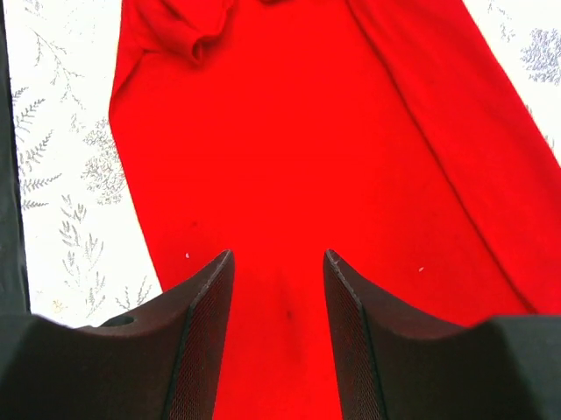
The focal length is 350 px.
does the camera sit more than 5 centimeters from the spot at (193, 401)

yes

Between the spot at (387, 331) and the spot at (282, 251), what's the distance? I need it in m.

0.219

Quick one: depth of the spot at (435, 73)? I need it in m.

0.306

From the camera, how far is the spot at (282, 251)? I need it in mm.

284

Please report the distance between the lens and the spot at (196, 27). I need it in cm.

30.4

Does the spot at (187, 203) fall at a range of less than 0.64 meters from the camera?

yes

